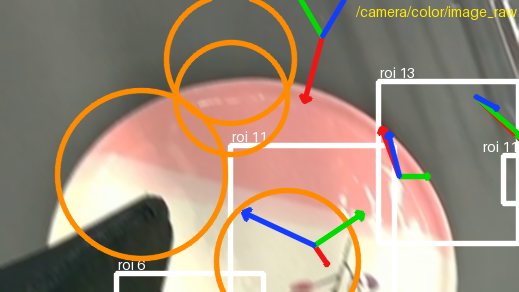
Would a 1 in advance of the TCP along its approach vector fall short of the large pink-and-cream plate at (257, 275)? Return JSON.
{"result": true}
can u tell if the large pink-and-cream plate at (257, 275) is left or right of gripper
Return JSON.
{"result": "left"}
